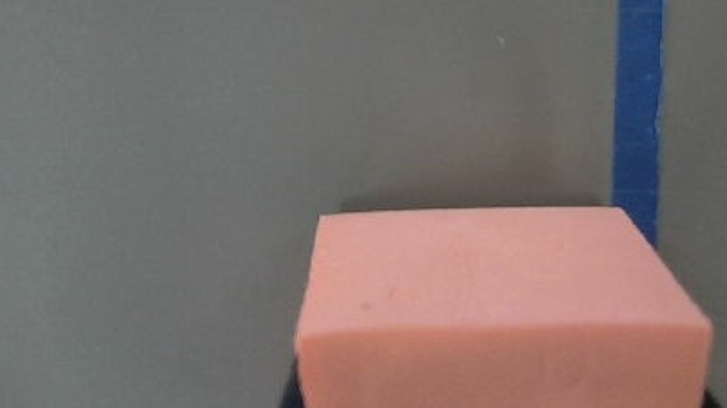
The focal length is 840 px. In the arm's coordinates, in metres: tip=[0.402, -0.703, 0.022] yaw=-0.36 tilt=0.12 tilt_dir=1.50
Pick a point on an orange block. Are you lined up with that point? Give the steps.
Orange block: pixel (504, 361)
Where the gripper would land: (485, 387)
Offset right in the image ≈ 0.001 m
Offset up in the image ≈ 0.019 m
Image right, in the arm's axes = (cos(yaw), sin(yaw)) = (cos(-0.36), sin(-0.36)) = (0.936, -0.352)
Image up, in the arm's axes = (-sin(yaw), cos(yaw)) = (0.352, 0.936)
Move = offset right × image right + offset up × image up = 0.001 × (0.936, -0.352) + 0.019 × (0.352, 0.936) = (0.008, 0.017) m
New position = tip + move = (0.402, -0.703) + (0.008, 0.017) = (0.410, -0.686) m
Distance to move = √(0.008² + 0.017²) = 0.019 m
Lined up (within 0.02 m)? 0.019 < 0.02, so yes
